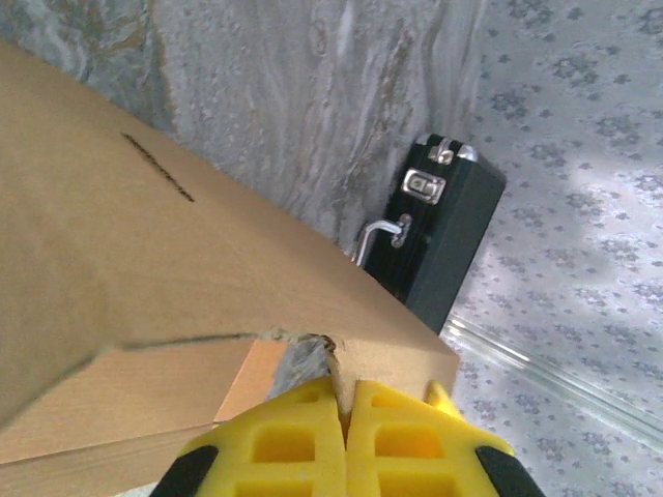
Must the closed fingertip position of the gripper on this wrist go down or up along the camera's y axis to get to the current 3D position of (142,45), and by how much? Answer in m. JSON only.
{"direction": "up", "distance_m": 0.122}

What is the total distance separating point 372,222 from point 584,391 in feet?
2.23

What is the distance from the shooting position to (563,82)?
1.550 ft

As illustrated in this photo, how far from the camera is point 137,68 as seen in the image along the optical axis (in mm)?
173

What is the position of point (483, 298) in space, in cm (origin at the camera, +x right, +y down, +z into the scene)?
(30.0, 10.2, 83.0)

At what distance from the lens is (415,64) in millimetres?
360

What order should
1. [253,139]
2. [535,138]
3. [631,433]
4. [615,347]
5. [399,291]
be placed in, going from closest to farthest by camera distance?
1. [253,139]
2. [399,291]
3. [535,138]
4. [615,347]
5. [631,433]

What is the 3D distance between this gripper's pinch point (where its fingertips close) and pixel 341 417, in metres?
0.02

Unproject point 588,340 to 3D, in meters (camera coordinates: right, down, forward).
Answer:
(0.455, 0.164, 0.726)

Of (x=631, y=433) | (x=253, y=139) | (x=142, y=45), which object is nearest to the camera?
(x=142, y=45)

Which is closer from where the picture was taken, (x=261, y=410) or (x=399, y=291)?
(x=261, y=410)

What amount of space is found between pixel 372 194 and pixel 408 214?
4.6 cm

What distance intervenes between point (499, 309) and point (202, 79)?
0.77 meters

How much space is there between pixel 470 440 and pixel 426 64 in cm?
37.8

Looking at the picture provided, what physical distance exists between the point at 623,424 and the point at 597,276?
0.36m

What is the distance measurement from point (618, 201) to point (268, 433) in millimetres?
602

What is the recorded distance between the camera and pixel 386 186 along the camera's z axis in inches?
16.23

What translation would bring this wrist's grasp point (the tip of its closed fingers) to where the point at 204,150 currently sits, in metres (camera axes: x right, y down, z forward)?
(-0.073, -0.088, 0.126)

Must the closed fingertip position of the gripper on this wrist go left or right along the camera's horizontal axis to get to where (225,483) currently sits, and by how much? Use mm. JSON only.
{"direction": "left", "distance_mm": 17}

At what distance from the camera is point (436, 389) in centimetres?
16.8

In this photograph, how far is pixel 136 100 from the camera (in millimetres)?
178

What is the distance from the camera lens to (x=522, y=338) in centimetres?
83.6

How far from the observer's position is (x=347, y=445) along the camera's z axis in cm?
6.3

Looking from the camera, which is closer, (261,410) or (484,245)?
(261,410)

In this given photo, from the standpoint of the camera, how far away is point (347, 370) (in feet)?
0.29

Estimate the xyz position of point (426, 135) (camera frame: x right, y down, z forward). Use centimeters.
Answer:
(9.0, -11.5, 40.8)

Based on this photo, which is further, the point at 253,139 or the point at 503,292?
the point at 503,292
